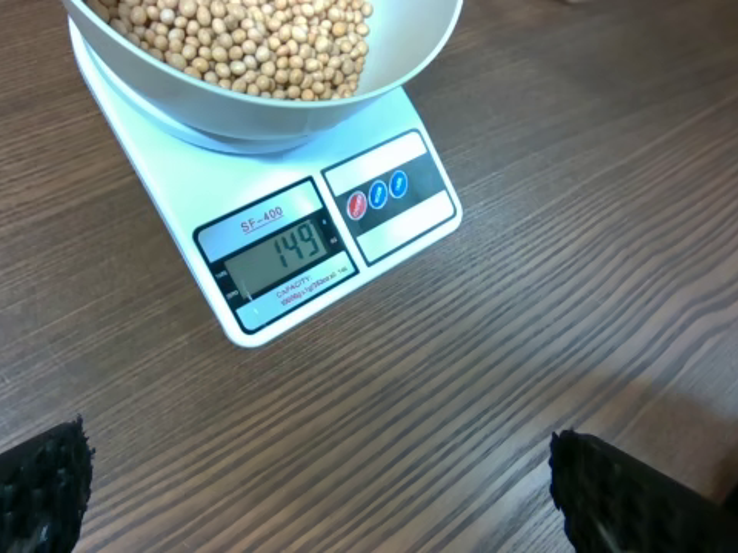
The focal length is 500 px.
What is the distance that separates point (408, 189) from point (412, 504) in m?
0.168

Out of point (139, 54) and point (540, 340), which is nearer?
point (139, 54)

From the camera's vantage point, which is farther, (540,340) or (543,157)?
(543,157)

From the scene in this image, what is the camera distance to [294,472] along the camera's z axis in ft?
0.791

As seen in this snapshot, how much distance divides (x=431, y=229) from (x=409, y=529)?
0.523 feet

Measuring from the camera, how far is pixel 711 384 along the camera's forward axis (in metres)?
0.370

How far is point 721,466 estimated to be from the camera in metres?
0.358

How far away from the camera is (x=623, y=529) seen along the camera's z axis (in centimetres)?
8.1

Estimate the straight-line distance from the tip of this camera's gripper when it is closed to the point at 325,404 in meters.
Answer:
0.163

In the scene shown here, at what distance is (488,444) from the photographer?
11.31 inches

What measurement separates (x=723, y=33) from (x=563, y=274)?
314mm

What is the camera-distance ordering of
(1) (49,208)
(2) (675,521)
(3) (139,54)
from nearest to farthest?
(2) (675,521)
(3) (139,54)
(1) (49,208)

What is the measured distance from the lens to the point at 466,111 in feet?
1.078

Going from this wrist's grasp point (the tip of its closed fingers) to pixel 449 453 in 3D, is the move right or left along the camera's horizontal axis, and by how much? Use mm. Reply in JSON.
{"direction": "right", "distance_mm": 52}

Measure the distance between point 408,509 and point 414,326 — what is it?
96 millimetres

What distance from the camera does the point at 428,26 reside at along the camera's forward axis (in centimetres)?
21.3

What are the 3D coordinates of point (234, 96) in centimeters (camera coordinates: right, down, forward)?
(-4.3, -5.7, 15.5)

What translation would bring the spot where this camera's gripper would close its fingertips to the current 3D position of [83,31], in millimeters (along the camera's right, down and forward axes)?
(-85, -114, 61)

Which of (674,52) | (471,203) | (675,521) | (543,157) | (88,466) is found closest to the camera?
(675,521)

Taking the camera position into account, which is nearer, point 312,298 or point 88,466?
point 88,466

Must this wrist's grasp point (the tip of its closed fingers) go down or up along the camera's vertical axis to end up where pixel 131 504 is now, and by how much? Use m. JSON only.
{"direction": "down", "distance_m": 0.066}

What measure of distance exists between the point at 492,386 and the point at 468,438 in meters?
0.034

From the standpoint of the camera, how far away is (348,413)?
258 mm

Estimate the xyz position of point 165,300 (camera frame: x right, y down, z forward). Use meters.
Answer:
(-0.098, 0.011, 0.232)

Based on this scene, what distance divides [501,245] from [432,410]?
0.113 metres

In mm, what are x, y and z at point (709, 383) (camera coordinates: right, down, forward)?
(241, 76, 369)

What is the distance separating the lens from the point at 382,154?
271 mm
